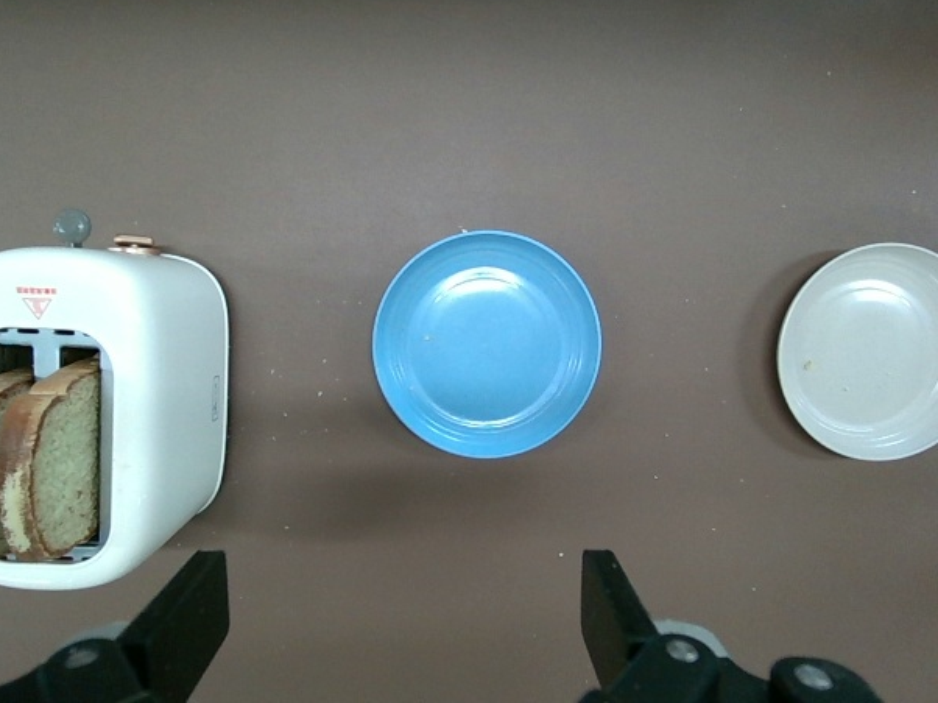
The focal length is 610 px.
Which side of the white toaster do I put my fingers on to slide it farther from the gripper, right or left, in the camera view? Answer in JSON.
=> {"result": "right"}
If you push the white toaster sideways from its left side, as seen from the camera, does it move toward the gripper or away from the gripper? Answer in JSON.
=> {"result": "toward the gripper"}
